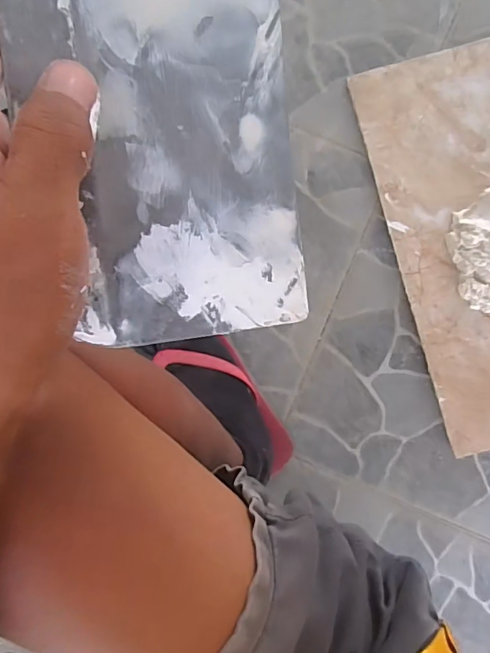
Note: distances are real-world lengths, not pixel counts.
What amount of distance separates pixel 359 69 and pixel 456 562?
63.9cm

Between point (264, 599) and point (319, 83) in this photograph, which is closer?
point (264, 599)

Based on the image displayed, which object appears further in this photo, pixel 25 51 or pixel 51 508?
pixel 51 508

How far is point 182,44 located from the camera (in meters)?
0.17

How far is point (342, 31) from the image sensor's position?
2.040 ft

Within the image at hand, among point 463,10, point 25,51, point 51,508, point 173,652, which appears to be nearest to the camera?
point 25,51

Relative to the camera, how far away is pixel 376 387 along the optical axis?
621mm

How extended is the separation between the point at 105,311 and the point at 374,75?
0.58 metres

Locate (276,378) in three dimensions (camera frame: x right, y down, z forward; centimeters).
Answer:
(4.2, 6.6, 63.7)

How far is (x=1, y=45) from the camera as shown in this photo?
15.8 cm

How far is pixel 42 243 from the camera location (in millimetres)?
135

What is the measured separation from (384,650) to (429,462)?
338mm

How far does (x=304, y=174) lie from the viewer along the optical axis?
62.2 cm

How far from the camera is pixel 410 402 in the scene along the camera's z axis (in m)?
0.62

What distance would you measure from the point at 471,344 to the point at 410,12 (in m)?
0.43

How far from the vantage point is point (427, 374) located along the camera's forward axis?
0.61 meters

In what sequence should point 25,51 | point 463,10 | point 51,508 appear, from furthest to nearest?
point 463,10 → point 51,508 → point 25,51

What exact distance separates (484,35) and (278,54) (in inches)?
22.73

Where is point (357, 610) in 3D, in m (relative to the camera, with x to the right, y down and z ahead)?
(0.072, 0.181, 0.320)

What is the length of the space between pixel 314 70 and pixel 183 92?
52.8 cm

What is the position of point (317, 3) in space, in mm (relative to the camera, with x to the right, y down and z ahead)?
(96, -424, 628)

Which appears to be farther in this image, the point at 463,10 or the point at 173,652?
the point at 463,10

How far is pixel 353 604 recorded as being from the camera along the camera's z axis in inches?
12.58
